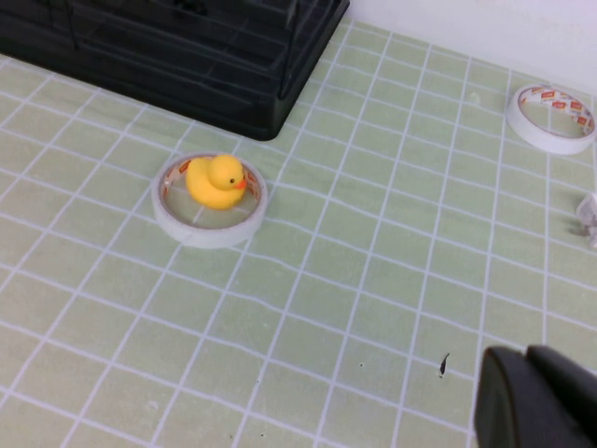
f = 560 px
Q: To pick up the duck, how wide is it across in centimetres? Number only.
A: 5.0
